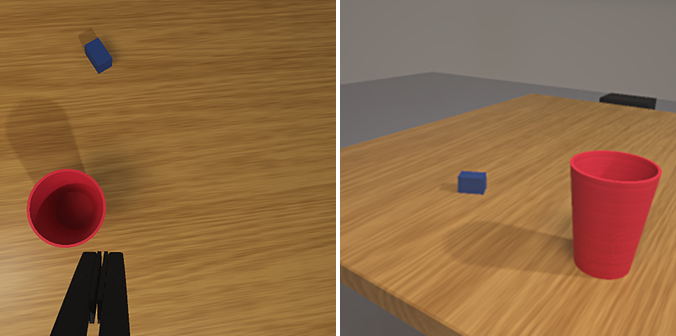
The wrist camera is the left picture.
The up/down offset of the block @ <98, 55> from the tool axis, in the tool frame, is 4.5 in up.
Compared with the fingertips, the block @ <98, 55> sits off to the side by 1.3 in left.
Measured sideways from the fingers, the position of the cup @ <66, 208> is 3.0 in left.
